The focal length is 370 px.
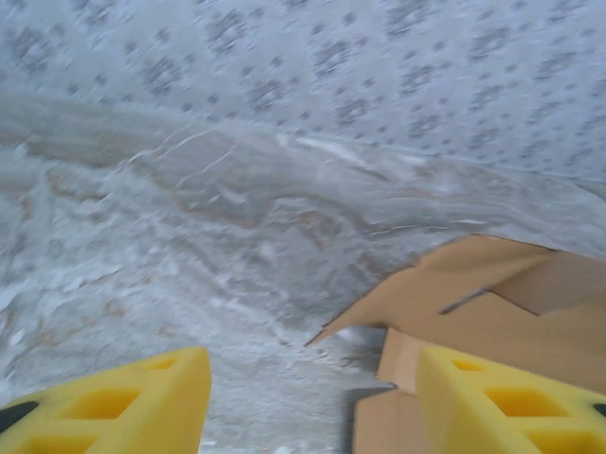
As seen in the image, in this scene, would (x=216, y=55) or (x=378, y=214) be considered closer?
(x=216, y=55)

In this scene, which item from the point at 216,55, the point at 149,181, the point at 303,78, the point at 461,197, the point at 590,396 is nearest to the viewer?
the point at 590,396

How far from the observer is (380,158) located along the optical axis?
506 mm

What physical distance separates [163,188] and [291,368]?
0.677ft

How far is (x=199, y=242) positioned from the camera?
342 mm

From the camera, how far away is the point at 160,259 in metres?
0.32

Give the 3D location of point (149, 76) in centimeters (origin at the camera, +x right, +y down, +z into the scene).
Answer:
(-16.8, -16.1, 39.1)

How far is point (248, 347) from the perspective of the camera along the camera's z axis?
30.6 centimetres

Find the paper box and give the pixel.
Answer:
(491, 304)

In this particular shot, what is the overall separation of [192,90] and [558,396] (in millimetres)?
431

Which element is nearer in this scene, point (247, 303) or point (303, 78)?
point (247, 303)

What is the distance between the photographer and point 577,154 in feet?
2.13

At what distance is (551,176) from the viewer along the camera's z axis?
0.66m

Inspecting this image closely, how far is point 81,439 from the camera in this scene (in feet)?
0.19

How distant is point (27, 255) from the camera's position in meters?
0.28

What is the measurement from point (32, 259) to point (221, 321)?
0.15 metres

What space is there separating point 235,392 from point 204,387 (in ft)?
0.71

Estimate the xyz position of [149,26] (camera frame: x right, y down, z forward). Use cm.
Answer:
(-15.0, -19.1, 34.8)
